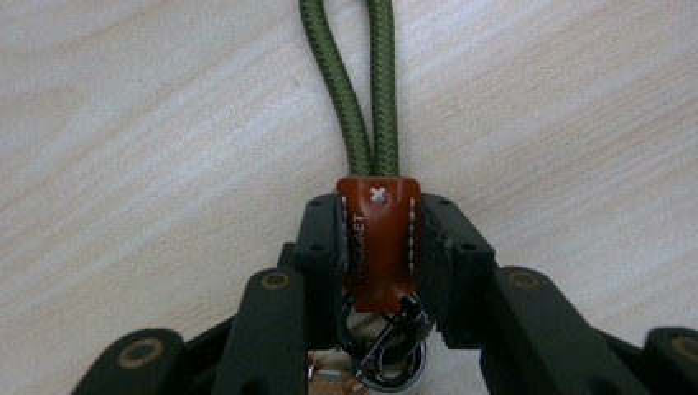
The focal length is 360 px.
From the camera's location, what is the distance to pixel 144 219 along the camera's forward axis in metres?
0.120

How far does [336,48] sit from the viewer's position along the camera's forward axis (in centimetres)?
11.3

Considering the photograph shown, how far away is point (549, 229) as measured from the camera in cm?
12.1

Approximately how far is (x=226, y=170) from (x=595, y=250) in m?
0.128

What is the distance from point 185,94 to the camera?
0.383ft

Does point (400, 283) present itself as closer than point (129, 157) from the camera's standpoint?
Yes

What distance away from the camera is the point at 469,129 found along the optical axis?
0.117 meters

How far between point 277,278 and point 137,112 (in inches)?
3.30

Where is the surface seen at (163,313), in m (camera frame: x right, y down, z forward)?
(-0.064, 0.040, 0.123)

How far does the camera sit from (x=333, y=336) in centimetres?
7.9

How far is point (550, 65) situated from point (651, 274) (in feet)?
0.262

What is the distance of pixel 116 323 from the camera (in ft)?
0.404

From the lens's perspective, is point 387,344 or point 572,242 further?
point 572,242

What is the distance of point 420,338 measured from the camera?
96mm

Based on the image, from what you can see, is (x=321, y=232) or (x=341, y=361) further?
(x=341, y=361)

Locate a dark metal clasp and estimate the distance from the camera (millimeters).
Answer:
(387,349), 99 millimeters

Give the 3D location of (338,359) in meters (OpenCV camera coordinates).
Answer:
(-0.003, 0.047, 0.104)

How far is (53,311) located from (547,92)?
182 mm
